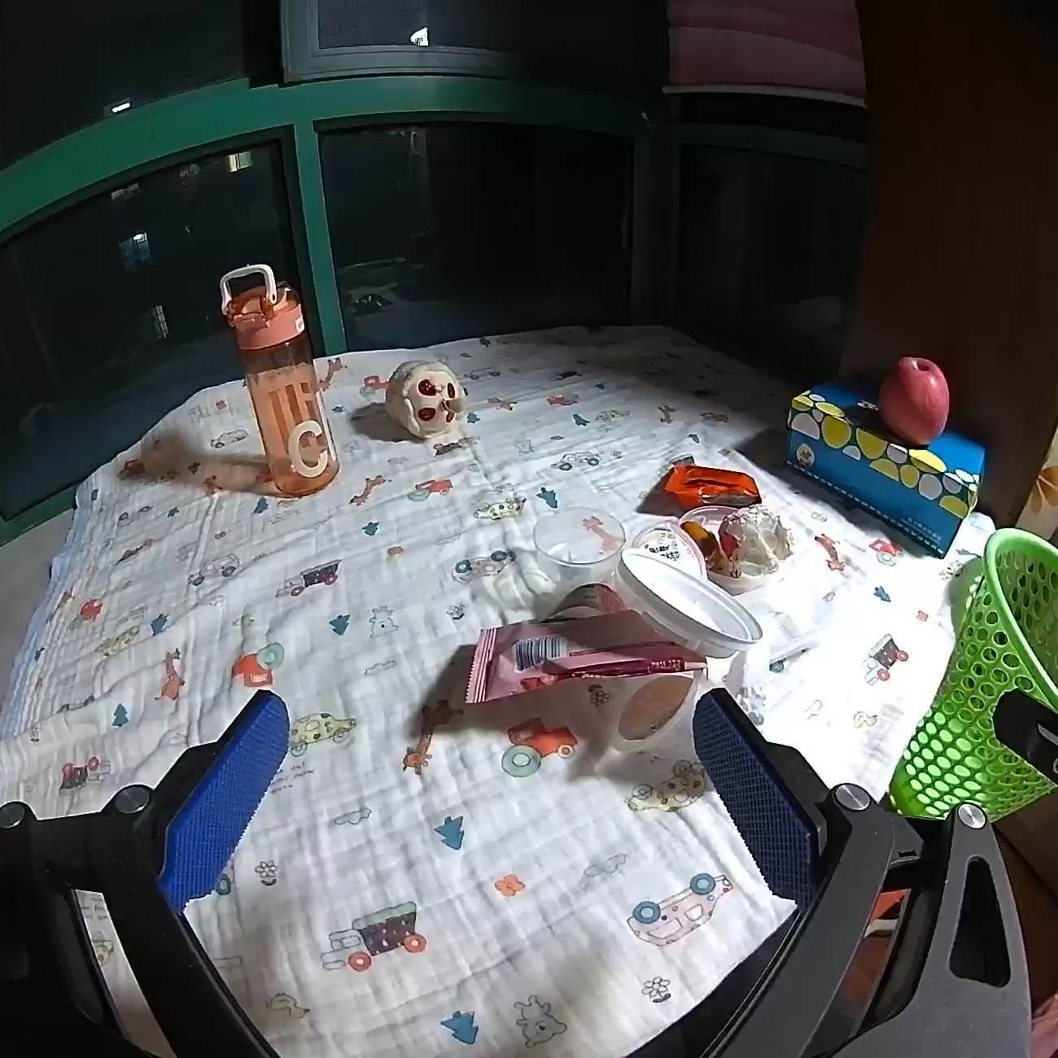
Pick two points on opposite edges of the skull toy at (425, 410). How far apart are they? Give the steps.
Actual size ≈ 8.9 cm
Opposite edges: (425, 360), (425, 438)
Size in pixels = 438 - 360 = 78 px
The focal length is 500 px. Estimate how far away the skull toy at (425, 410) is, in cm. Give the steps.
Depth = focal length · actual size / size in pixels = 500 · 8.9 / 78 = 57.1 cm
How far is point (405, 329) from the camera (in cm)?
71.1
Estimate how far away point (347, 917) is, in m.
0.20
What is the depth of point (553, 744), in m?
0.28
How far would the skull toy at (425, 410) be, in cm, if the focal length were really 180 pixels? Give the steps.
Depth = focal length · actual size / size in pixels = 180 · 8.9 / 78 = 20.5 cm
